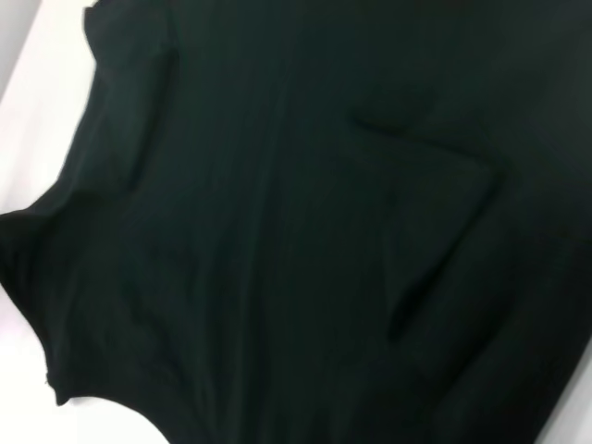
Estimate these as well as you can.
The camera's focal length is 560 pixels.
Q1. how far away is the surface at (36,158) from the camera in this shot
Tell me briefly.
A1. The distance between the lens and the surface at (36,158) is 575mm.

Q2. How far into the scene is the surface at (197,245), counting from the camera? Tell me briefly.
A2. The depth of the surface at (197,245) is 399mm.

Q3. Quick one: depth of the surface at (485,50)? Tell me briefly.
A3. The distance from the camera to the surface at (485,50) is 271mm.

Q4. Straight-line distance, the surface at (164,154) to the surface at (337,63)? Tell me briefly.
A4. The 3D distance between the surface at (164,154) and the surface at (337,63) comes to 172mm.

